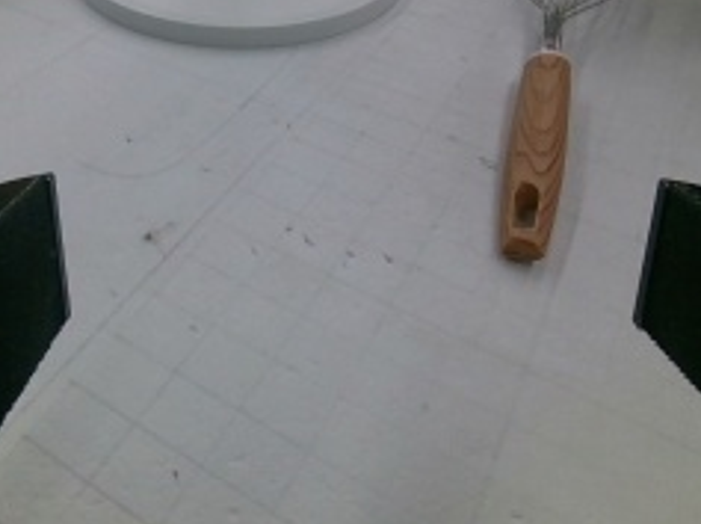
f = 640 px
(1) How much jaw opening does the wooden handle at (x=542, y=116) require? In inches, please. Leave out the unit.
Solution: 0.9
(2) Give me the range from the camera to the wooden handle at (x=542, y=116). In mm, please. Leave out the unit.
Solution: 276
